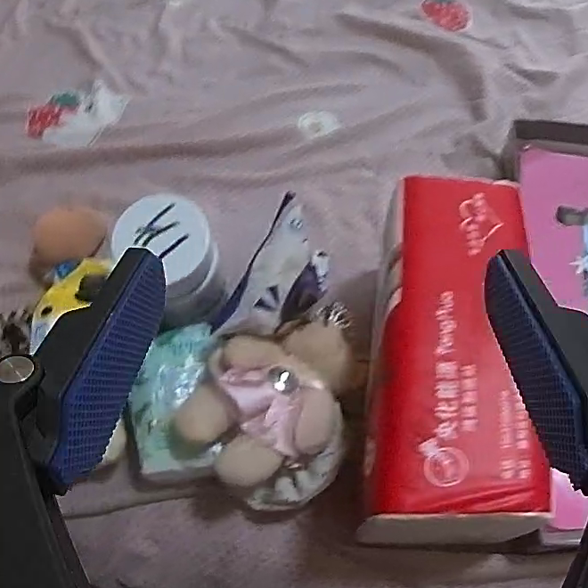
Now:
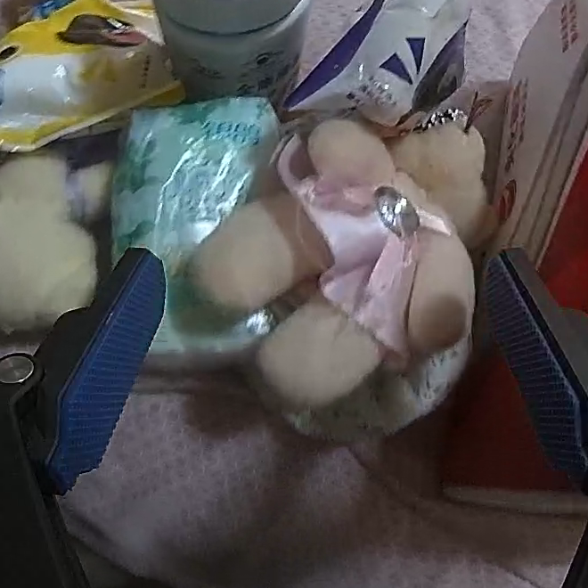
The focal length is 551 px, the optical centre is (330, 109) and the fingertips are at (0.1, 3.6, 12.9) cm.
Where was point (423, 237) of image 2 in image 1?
[303, 391]
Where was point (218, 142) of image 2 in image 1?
[181, 354]
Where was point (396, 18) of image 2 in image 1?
[258, 277]
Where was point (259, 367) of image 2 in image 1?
[217, 470]
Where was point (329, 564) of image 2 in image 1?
out of view
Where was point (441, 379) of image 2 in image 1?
[325, 469]
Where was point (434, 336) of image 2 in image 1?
[311, 445]
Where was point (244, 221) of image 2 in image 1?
[199, 396]
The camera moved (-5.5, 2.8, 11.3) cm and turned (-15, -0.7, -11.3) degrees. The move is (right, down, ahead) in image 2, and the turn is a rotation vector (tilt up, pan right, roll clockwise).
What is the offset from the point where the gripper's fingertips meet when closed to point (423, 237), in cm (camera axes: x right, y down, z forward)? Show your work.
Match in image 1: (303, 391)
Lens distortion: too large to triangulate
Estimated depth: about 13.9 cm
Right of the camera = (x - centre x) * depth / focal length = (423 - 330) * 13.9 / 551 = 2.3 cm
Down from the camera = (y - centre y) * depth / focal length = (237 - 109) * 13.9 / 551 = 3.2 cm
Offset = (right, down, depth) - fingertips = (2.3, 3.2, 13.9) - (0.1, 3.6, 12.9) = (2.2, -0.4, 1.0) cm
Would the fingertips close on that exact spot? maybe
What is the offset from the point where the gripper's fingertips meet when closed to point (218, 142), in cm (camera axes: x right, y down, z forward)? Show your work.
Match in image 1: (181, 354)
Lens distortion: too large to triangulate
Estimated depth: about 15.5 cm
Right of the camera = (x - centre x) * depth / focal length = (218 - 330) * 15.5 / 551 = -3.2 cm
Down from the camera = (y - centre y) * depth / focal length = (142 - 109) * 15.5 / 551 = 0.9 cm
Offset = (right, down, depth) - fingertips = (-3.2, 0.9, 15.5) - (0.1, 3.6, 12.9) = (-3.3, -2.7, 2.6) cm
Would the fingertips close on that exact spot? no
